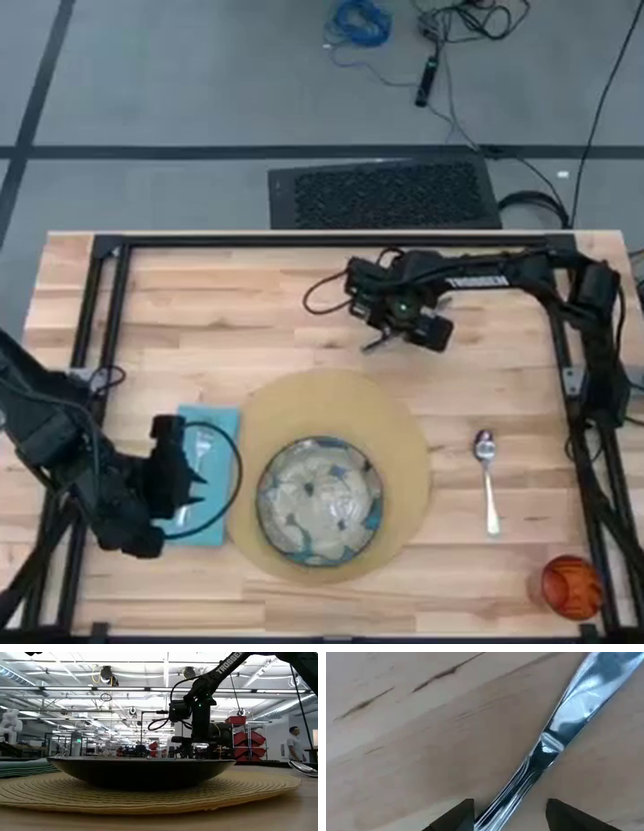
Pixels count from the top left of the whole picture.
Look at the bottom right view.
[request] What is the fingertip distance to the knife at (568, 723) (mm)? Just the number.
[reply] 48
